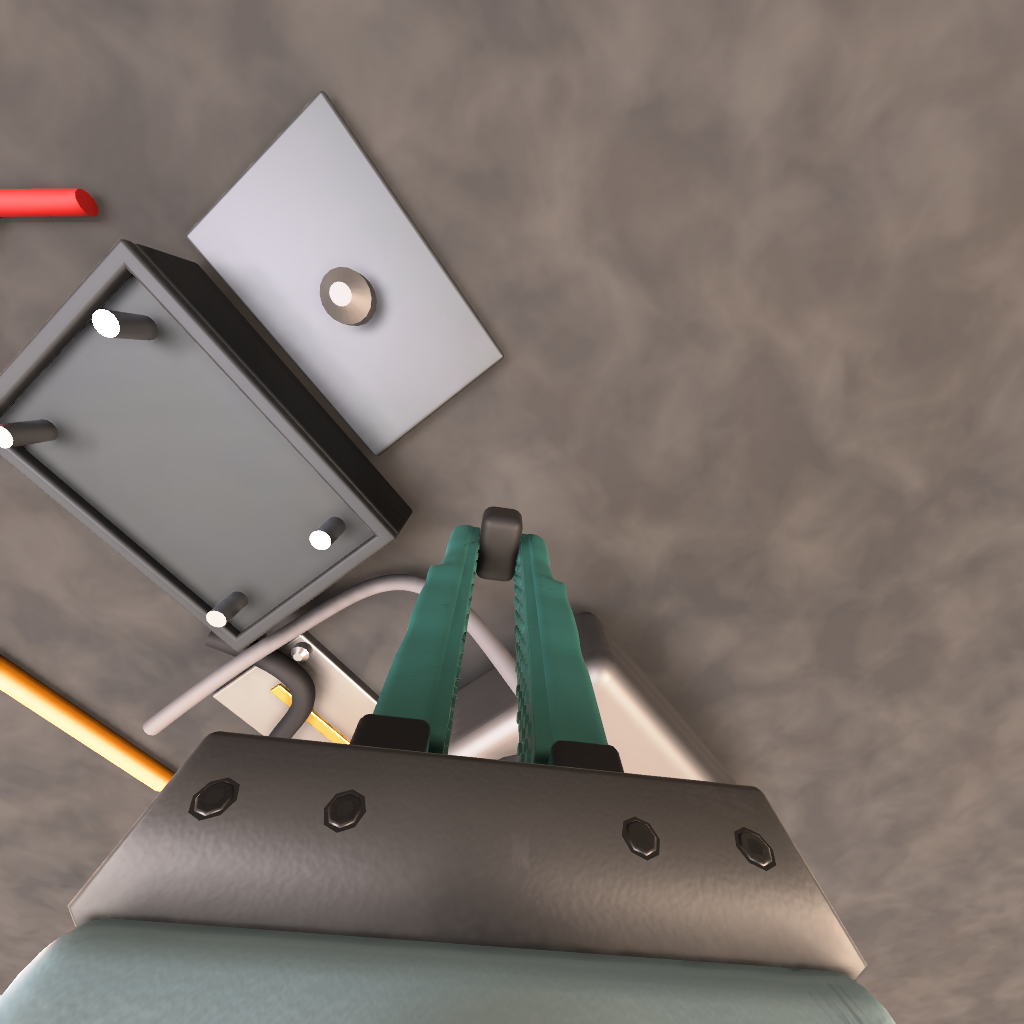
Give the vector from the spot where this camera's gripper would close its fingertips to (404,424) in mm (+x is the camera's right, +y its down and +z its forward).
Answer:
(-52, -63, 46)

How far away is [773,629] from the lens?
0.885 feet

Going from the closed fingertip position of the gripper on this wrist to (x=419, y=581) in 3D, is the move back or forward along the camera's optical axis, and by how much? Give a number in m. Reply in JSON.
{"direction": "forward", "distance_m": 0.069}

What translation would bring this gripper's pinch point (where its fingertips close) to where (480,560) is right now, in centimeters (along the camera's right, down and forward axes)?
(-0.6, 0.4, -1.4)

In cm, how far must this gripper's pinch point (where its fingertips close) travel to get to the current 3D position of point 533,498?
7.4

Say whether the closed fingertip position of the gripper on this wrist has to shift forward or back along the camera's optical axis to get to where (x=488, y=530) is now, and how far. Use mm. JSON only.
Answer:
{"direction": "back", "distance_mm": 19}

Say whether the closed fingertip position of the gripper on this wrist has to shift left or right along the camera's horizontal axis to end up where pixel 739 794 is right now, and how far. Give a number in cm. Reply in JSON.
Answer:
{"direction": "right", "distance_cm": 3.9}

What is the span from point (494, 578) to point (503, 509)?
27 mm

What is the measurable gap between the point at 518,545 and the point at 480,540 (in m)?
0.015

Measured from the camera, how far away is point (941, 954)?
0.417 m

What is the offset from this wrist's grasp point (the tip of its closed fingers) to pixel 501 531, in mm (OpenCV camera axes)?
(2, -8, -19)

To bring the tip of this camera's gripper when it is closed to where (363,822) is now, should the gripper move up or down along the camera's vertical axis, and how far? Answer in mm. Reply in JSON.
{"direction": "down", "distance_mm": 22}

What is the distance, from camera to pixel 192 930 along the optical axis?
37 mm

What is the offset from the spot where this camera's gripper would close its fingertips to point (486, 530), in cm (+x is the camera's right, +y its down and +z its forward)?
(-0.3, -0.8, -1.9)

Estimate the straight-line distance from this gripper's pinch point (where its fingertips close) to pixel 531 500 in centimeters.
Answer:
7.4

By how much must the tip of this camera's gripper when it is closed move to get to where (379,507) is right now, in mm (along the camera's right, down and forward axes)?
(-62, -18, 35)

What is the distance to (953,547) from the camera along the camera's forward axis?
0.249m

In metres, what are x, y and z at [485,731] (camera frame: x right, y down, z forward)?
(-0.015, 0.126, 0.226)

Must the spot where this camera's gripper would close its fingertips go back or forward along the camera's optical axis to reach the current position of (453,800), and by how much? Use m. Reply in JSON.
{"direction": "back", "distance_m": 0.117}

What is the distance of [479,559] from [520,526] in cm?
2.1
